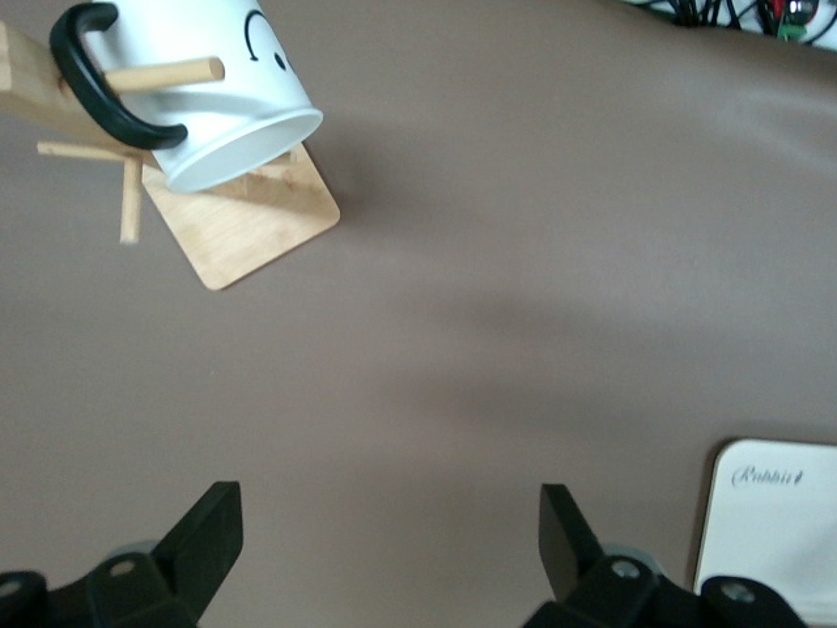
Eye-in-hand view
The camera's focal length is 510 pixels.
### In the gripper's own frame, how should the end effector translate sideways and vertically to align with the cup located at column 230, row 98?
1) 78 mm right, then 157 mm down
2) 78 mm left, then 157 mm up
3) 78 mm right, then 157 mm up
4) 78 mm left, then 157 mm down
2) 78 mm left, then 157 mm up

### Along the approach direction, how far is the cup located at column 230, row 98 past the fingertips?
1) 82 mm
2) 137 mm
1) 82 mm

